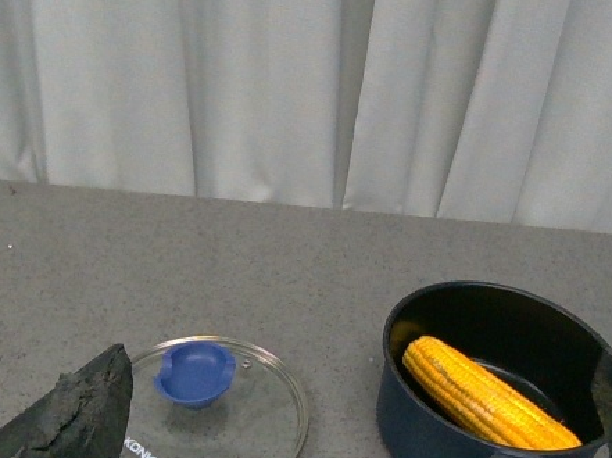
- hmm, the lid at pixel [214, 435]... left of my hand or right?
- Left
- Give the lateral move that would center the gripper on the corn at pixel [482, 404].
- 11.0 centimeters to the right
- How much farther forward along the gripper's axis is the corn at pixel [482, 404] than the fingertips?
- Roughly 20.2 centimeters
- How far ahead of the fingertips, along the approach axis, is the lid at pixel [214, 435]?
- Roughly 22.1 centimeters
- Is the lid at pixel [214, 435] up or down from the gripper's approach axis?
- Down
